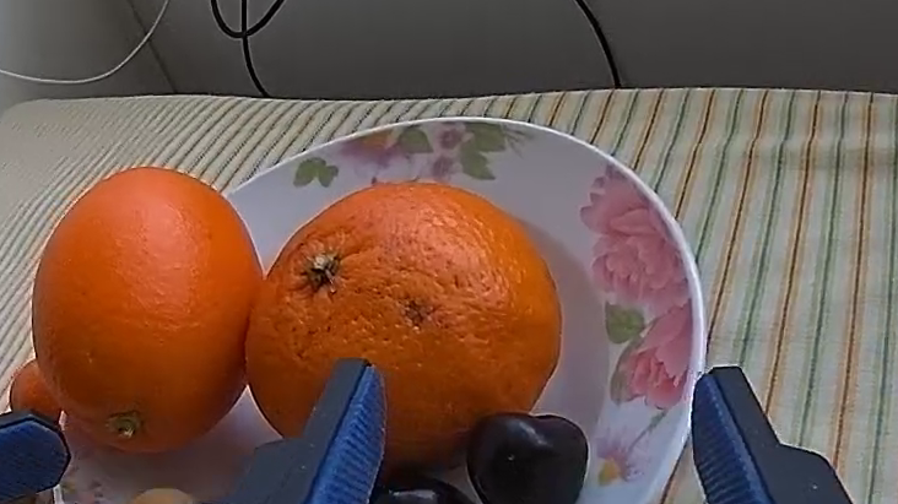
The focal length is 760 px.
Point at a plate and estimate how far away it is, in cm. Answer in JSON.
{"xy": [650, 248], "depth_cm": 18.2}
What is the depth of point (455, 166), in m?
0.233
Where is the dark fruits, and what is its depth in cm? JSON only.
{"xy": [528, 471], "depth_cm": 13.4}
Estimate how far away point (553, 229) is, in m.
0.209
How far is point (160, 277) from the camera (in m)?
0.155
